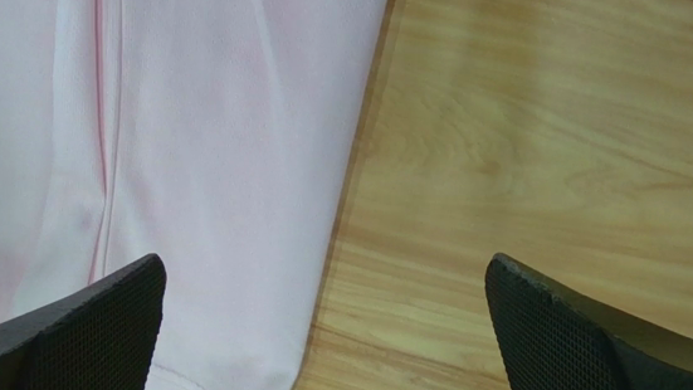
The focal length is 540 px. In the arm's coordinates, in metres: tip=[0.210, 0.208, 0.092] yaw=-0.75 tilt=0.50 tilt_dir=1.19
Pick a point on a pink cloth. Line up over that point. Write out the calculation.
Pink cloth: at (126, 38)
Where the gripper would land: (370, 157)
Error right in the image ≈ -0.105 m
Error up in the image ≈ 0.047 m
Image right, in the arm's axes = (cos(yaw), sin(yaw)) = (cos(-0.75), sin(-0.75)) = (0.732, -0.682)
Image up, in the arm's axes = (-sin(yaw), cos(yaw)) = (0.682, 0.732)
Move = error right × image right + error up × image up = -0.105 × (0.732, -0.682) + 0.047 × (0.682, 0.732) = (-0.045, 0.106) m
Goal = tip + move = (0.210, 0.208) + (-0.045, 0.106) = (0.165, 0.314) m
Distance to move = √((-0.045)² + 0.106²) = 0.115 m
Lined up already (within 0.02 m)? 0.115 ≥ 0.02, so no
